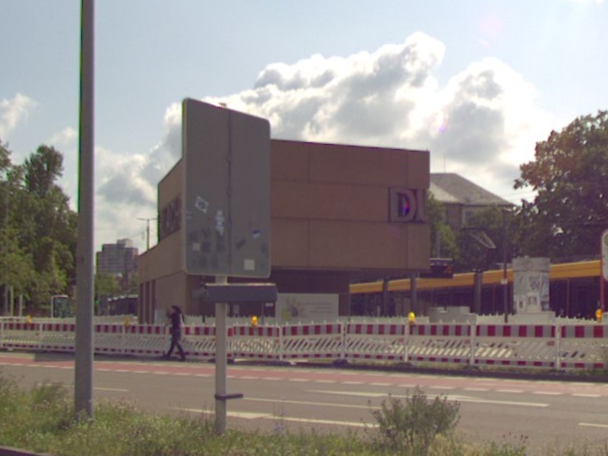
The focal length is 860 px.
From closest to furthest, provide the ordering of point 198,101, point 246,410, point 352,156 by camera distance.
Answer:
point 198,101 → point 246,410 → point 352,156

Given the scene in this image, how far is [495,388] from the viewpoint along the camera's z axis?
15.5m

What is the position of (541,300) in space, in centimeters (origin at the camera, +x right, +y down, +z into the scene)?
(688, 202, 2447)

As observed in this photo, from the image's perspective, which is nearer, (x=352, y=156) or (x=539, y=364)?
(x=539, y=364)

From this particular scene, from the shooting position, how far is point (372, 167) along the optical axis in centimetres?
3351

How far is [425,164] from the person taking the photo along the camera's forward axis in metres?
34.2

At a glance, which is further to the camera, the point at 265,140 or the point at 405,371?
the point at 405,371

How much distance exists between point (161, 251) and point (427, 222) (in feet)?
46.8

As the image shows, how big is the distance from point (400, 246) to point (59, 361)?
44.2 feet

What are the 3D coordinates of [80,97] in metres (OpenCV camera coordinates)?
(-2.52, -1.42, 10.07)

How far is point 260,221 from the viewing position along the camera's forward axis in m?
8.73

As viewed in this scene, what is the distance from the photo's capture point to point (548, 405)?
12.8 meters

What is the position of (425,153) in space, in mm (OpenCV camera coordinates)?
(4883, -2883, 34245)

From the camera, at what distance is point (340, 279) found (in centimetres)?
3693

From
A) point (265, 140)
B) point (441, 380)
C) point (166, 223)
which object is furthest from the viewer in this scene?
point (166, 223)

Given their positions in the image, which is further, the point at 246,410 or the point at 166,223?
the point at 166,223

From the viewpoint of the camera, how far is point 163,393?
1620 centimetres

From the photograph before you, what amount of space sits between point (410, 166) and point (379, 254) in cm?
366

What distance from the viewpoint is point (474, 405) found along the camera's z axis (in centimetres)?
1301

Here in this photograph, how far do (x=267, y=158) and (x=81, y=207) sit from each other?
2.40 m

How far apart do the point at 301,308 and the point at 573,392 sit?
62.4ft

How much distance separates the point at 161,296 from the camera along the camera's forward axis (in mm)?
41345

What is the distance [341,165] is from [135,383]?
1651cm
